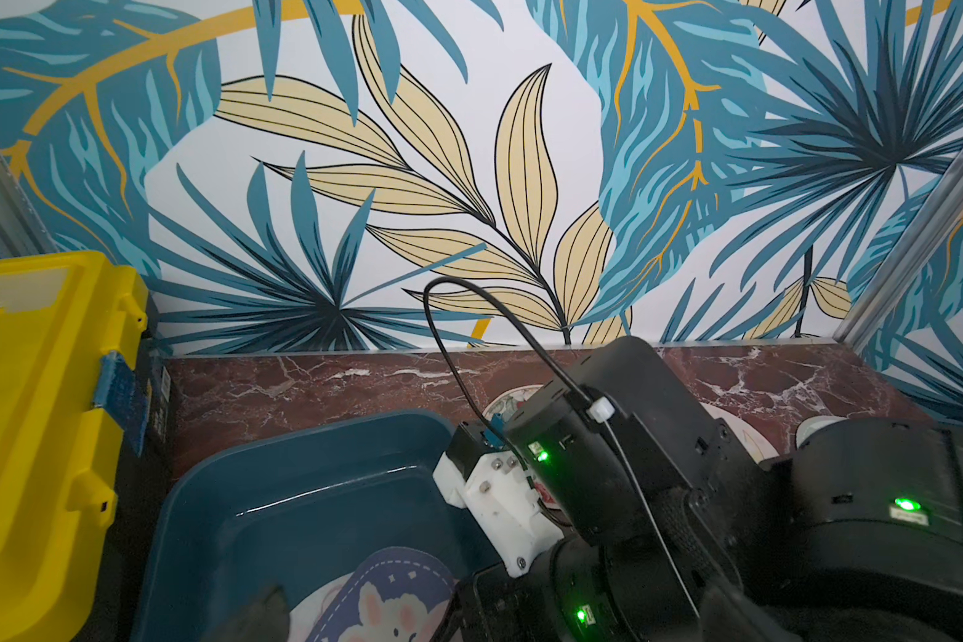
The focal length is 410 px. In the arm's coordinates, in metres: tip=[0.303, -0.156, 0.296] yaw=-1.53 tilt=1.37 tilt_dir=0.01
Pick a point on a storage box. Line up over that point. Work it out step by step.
Storage box: at (312, 505)
Going straight down, the gripper lands: below the image
Gap right in the image ≈ -0.145 m
Gap up in the image ≈ 0.199 m
Image right, in the arm's axes = (cos(yaw), sin(yaw)) = (cos(-1.53), sin(-1.53)) = (0.041, -0.999)
Image up, in the arm's axes = (-sin(yaw), cos(yaw)) = (0.999, 0.041)
Move = gap right × image right + gap up × image up = -0.145 × (0.041, -0.999) + 0.199 × (0.999, 0.041) = (0.193, 0.153) m
Target = tip + move = (0.303, -0.156) + (0.193, 0.153) = (0.496, -0.003) m
Distance to move = √(0.193² + 0.153²) = 0.246 m
Lined up before the move (within 0.02 m)? 0.246 ≥ 0.02, so no
